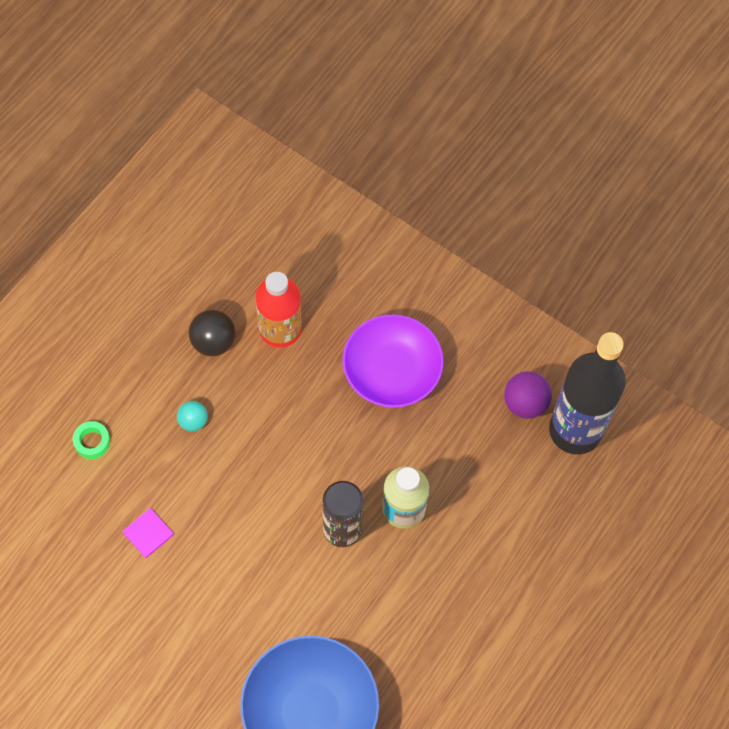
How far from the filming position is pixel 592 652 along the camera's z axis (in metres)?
2.062

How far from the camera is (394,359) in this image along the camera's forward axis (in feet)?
7.277

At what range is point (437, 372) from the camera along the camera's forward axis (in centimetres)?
218.6

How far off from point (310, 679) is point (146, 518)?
31.5 centimetres

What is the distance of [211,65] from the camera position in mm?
3251

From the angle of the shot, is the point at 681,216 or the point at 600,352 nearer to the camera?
the point at 600,352

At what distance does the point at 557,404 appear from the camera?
210.6cm

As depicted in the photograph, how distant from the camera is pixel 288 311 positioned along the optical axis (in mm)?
2128

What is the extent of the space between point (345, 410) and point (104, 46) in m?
1.404

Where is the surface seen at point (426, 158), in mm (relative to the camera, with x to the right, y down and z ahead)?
(128, -423, 3173)

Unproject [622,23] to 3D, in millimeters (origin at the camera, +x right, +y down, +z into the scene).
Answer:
(553, -731, 3312)

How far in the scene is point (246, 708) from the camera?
197.9 cm

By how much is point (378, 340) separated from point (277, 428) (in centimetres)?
19.5

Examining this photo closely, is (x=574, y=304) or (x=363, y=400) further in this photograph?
(x=574, y=304)

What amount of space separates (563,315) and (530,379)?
91.9cm

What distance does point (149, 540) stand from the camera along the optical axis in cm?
210.3

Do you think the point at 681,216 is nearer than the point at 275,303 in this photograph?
No
